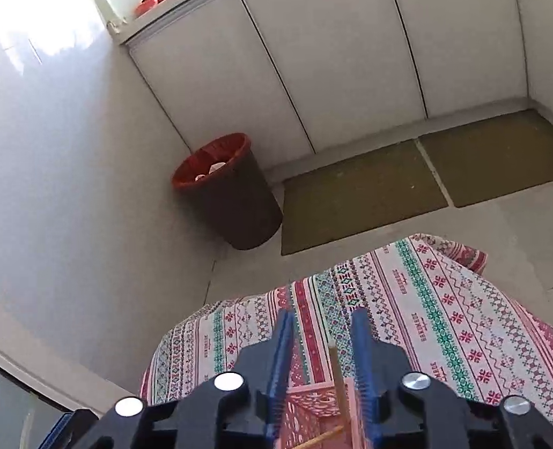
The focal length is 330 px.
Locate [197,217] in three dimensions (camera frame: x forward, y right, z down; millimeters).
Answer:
(1070, -262, -23)

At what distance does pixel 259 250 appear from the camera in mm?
1030

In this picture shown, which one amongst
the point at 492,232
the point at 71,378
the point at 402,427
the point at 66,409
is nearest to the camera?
the point at 402,427

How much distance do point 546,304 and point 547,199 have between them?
1.064 feet

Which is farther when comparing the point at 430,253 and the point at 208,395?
the point at 430,253

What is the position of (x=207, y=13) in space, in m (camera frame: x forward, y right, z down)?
(0.809, -0.221, -0.611)

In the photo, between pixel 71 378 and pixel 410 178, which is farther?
pixel 410 178

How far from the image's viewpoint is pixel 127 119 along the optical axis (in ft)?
2.801

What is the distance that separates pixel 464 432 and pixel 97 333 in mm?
691

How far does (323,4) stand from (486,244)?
0.774 meters

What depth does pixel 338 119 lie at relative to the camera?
1023 mm

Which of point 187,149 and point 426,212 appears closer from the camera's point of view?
point 426,212

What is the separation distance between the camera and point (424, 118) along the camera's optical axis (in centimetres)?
99.0

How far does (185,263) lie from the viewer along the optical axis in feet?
3.096

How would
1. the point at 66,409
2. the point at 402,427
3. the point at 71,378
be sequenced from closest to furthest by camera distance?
the point at 402,427
the point at 66,409
the point at 71,378

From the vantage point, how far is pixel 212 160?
105.9cm

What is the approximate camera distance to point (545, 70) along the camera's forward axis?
2.200ft

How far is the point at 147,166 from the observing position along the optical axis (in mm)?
896

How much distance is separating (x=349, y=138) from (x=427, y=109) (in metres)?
0.284

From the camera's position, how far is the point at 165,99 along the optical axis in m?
1.005

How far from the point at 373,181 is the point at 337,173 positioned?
156mm

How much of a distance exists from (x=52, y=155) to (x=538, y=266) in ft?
3.563

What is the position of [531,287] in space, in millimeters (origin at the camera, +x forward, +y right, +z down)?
(534, 532, 131)
